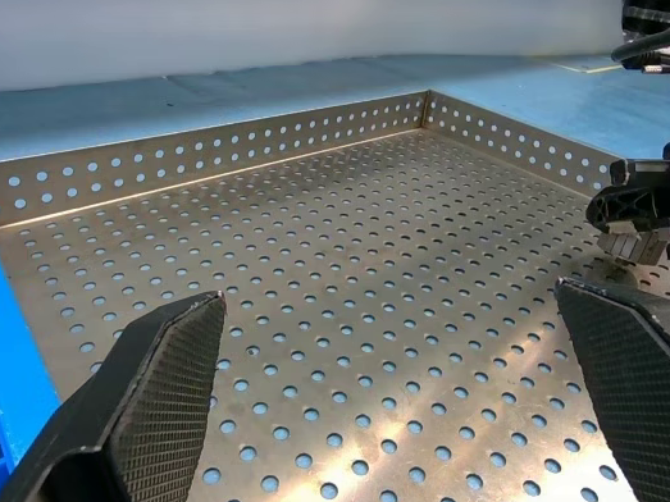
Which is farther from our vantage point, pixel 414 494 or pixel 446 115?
pixel 446 115

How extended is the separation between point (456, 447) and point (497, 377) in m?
0.045

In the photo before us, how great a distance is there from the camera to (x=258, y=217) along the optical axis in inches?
12.83

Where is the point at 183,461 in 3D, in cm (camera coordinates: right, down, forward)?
(-2.4, 3.3, 8.1)

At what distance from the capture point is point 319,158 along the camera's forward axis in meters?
0.414

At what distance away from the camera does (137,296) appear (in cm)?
25.9

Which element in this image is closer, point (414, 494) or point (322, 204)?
point (414, 494)

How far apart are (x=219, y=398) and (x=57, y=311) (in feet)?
0.326

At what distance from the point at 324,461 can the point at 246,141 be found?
0.259 meters

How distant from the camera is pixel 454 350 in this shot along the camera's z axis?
0.241 m

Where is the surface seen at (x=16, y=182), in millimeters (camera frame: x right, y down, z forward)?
(-185, -40, 293)

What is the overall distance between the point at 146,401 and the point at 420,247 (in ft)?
0.855

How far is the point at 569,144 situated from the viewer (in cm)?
40.1

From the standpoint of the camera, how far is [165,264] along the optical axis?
0.922 ft

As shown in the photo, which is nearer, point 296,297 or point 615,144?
point 296,297

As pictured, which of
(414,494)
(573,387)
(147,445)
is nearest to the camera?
(147,445)

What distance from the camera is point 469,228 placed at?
0.340 metres

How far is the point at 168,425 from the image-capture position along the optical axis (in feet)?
0.249

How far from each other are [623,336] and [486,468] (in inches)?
5.13

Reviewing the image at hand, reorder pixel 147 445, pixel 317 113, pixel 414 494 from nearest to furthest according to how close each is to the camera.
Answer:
pixel 147 445 → pixel 414 494 → pixel 317 113

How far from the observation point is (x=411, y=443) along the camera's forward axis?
0.645 ft

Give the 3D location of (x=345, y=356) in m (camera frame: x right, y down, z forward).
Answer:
(0.005, 0.048, 0.233)

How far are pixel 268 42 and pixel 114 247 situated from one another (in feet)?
1.401
